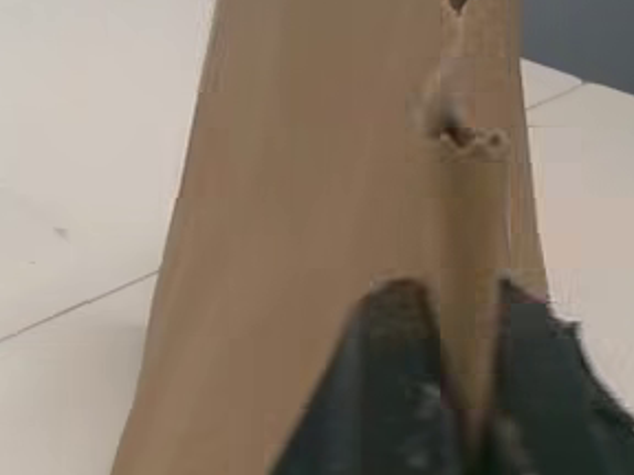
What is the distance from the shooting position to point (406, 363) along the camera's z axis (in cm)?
7.0

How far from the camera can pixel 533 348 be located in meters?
0.072

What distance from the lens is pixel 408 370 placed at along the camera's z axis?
6.9cm

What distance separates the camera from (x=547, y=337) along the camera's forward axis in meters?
0.073

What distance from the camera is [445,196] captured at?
7.6 centimetres

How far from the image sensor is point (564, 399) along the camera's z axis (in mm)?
68

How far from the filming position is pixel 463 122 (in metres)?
0.078

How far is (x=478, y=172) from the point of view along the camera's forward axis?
7.4cm
